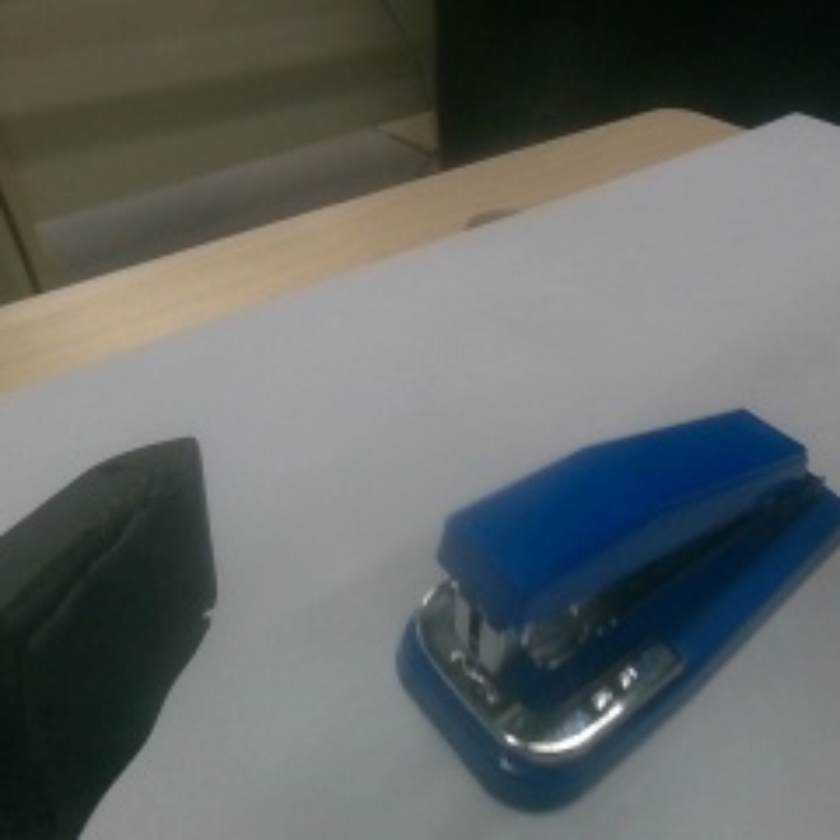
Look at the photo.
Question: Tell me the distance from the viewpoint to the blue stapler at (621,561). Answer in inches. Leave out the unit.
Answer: 6.3

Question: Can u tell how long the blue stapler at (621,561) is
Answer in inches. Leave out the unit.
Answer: 4.6

